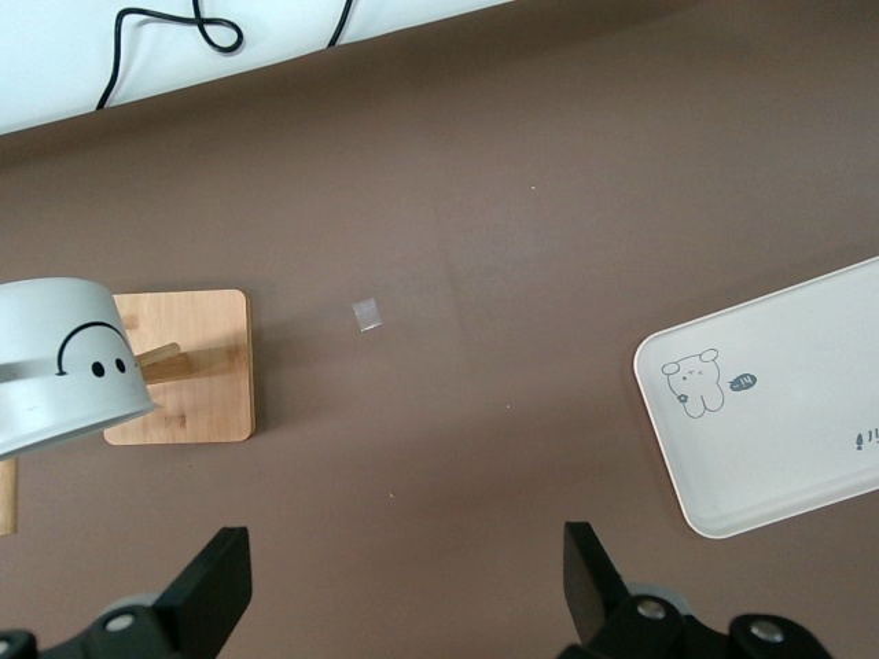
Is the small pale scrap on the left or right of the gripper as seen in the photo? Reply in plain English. The lateral correction needed for the small pale scrap is to the left.
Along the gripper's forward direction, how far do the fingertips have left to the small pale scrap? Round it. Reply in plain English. In the pointing direction, the distance still to close between the jaws and the small pale scrap is 40 cm.
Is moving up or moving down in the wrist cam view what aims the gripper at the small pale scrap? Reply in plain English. To line up on the small pale scrap, the camera view shows the gripper should go up.
